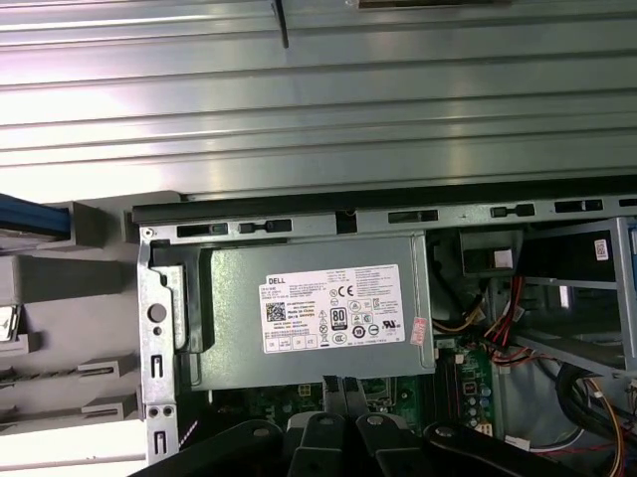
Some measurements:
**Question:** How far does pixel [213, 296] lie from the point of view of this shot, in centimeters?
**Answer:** Its depth is about 21 centimeters.

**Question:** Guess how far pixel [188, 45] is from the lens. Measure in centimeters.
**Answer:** The camera is 38 centimeters from pixel [188, 45].

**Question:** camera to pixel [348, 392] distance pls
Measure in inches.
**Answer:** Approximately 5 inches.

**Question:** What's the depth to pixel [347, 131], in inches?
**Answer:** It's about 15 inches away.

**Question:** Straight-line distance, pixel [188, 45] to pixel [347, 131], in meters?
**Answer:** Estimated: 0.18 meters.

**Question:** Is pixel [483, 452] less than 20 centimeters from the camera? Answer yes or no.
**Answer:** Yes

